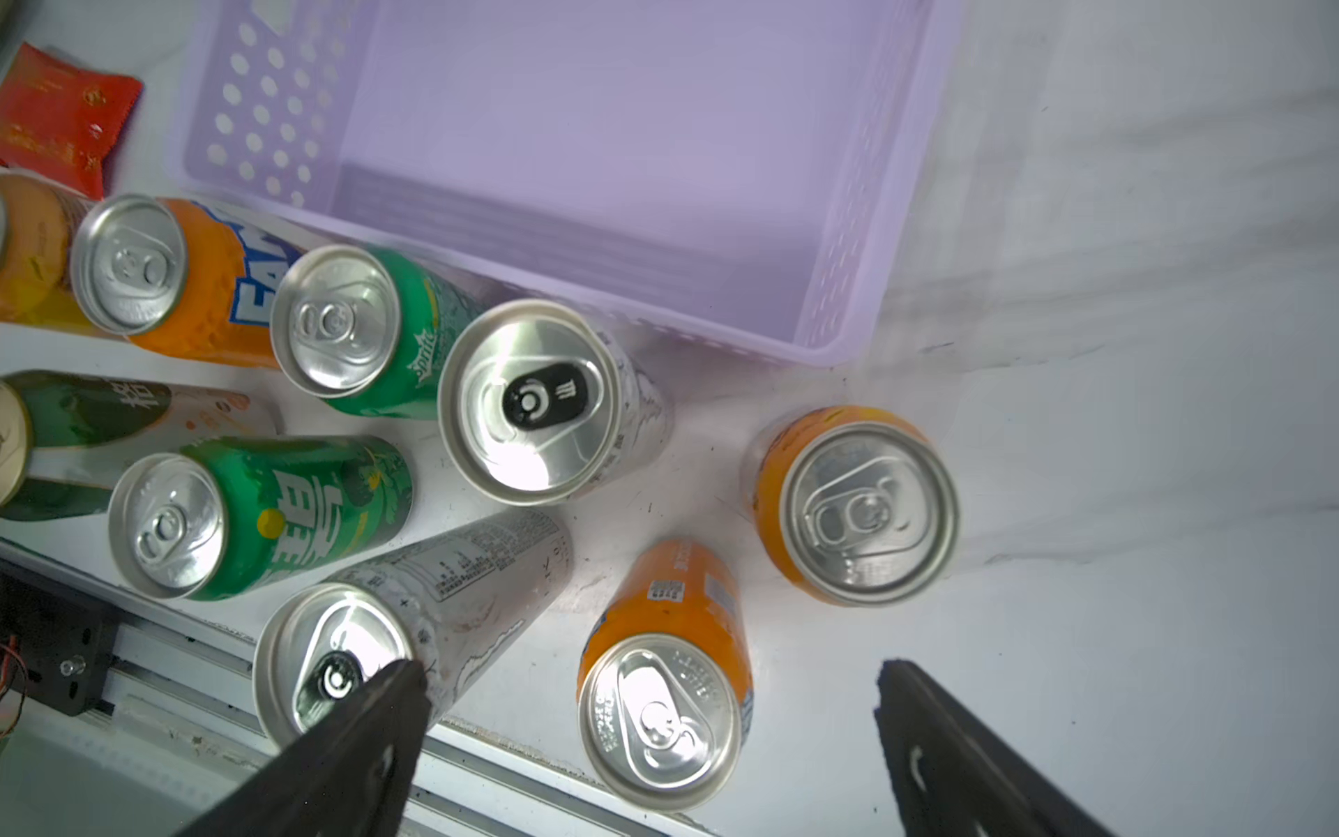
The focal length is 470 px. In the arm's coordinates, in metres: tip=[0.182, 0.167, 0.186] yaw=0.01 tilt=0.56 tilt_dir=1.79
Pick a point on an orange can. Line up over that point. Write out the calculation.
Orange can: pixel (662, 675)
Going straight down, the gripper lands at: (685, 575)
Gap right in the image ≈ -0.005 m
Gap up in the image ≈ -0.022 m
Image right, in the arm's axes = (cos(yaw), sin(yaw)) = (cos(0.01), sin(0.01)) = (1.000, 0.010)
Image up, in the arm's axes = (-sin(yaw), cos(yaw)) = (-0.010, 1.000)
Move = gap right × image right + gap up × image up = -0.005 × (1.000, 0.010) + (-0.022) × (-0.010, 1.000) = (-0.005, -0.022) m
Goal = tip + move = (0.182, 0.167) + (-0.005, -0.022) = (0.177, 0.145) m
Length of the move = √((-0.005)² + (-0.022)²) = 0.023 m
Lined up before the move (within 0.02 m)? 0.023 ≥ 0.02, so no
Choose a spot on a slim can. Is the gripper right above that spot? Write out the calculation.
Slim can: pixel (443, 600)
Going straight down, the gripper lands at: (685, 575)
Gap right in the image ≈ -0.076 m
Gap up in the image ≈ -0.001 m
Image right, in the arm's axes = (cos(yaw), sin(yaw)) = (cos(0.01), sin(0.01)) = (1.000, 0.010)
Image up, in the arm's axes = (-sin(yaw), cos(yaw)) = (-0.010, 1.000)
Move = gap right × image right + gap up × image up = -0.076 × (1.000, 0.010) + (-0.001) × (-0.010, 1.000) = (-0.076, -0.002) m
Goal = tip + move = (0.182, 0.167) + (-0.076, -0.002) = (0.106, 0.165) m
Length of the move = √((-0.076)² + (-0.002)²) = 0.076 m
Lined up (within 0.02 m)? 0.076 ≥ 0.02, so no
